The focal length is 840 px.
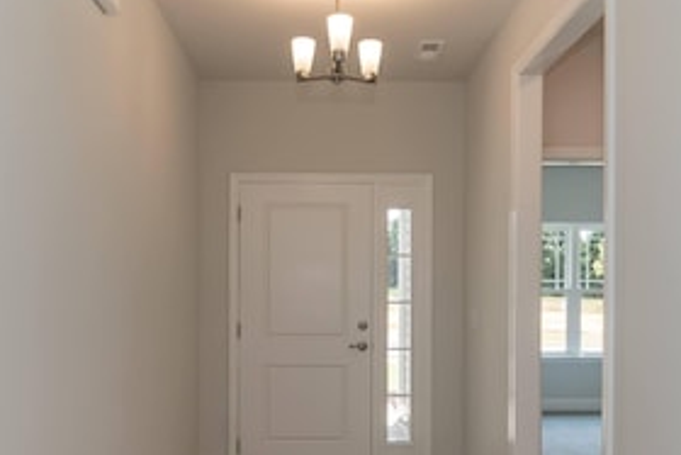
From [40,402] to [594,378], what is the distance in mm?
7526

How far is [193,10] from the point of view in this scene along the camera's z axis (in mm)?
4242

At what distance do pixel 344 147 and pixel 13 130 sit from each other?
11.4 feet

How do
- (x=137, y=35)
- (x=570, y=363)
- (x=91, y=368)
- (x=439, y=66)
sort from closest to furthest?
(x=91, y=368) < (x=137, y=35) < (x=439, y=66) < (x=570, y=363)

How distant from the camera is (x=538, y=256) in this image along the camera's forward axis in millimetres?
4037

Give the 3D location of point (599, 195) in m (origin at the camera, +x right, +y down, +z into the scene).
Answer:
(2.80, -0.33, 9.16)

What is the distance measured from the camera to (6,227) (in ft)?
6.99

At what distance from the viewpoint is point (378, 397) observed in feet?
17.9

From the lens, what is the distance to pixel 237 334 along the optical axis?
17.9ft

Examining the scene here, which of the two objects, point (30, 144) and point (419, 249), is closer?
point (30, 144)

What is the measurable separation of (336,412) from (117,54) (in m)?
2.96

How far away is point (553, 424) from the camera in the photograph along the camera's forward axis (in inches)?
317

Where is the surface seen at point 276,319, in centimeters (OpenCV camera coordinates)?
(-43, 62, 549)

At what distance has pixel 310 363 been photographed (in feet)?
18.0

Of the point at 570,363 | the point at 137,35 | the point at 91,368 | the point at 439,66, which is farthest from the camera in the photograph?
the point at 570,363

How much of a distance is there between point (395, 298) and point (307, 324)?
61cm

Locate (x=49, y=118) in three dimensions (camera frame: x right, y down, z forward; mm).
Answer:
(-847, -313, 2473)

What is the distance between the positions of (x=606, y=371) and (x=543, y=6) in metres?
1.72

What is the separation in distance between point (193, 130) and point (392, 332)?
1830mm

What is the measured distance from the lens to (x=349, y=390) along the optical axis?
5.46 m

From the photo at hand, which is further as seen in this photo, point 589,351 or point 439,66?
point 589,351

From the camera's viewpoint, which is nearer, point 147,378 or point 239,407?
point 147,378

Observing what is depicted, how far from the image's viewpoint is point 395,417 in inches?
216
